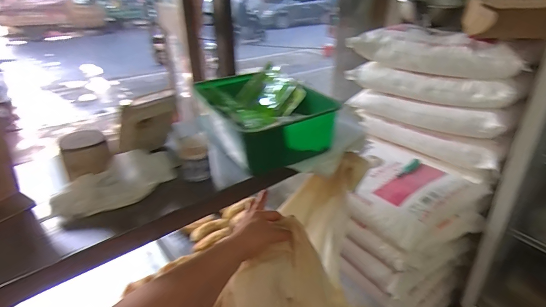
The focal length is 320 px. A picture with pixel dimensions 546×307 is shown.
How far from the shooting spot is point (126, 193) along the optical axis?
505 millimetres

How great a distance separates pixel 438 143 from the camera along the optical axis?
1.253m

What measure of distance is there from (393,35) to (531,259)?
994 mm

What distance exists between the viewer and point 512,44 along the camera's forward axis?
3.419 ft

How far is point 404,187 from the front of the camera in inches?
45.55

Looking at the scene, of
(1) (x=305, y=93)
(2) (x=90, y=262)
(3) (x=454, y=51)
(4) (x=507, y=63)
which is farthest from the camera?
(3) (x=454, y=51)

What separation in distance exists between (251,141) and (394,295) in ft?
2.796

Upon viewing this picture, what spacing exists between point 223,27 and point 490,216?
1.216m

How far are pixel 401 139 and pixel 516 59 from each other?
511mm

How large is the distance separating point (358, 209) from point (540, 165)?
586 millimetres

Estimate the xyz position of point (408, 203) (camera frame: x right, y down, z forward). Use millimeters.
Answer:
(448, 165, 1037)

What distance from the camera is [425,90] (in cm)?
125.9

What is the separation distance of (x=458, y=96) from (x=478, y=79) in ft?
0.290

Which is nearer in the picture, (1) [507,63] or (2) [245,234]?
(2) [245,234]

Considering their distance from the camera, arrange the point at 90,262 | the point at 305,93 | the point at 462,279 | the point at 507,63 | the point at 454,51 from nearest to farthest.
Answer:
the point at 90,262 < the point at 305,93 < the point at 507,63 < the point at 454,51 < the point at 462,279

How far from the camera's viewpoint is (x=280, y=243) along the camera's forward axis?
0.594m

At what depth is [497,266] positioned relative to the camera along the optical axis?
3.665ft

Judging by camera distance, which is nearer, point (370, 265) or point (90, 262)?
point (90, 262)

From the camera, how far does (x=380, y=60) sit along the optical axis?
1402 millimetres

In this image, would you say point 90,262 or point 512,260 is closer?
point 90,262

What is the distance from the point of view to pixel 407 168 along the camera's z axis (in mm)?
1231

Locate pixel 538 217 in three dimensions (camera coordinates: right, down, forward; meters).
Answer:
(0.879, 0.211, 1.021)

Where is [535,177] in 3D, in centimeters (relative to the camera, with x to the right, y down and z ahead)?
(84.7, 7.7, 99.2)
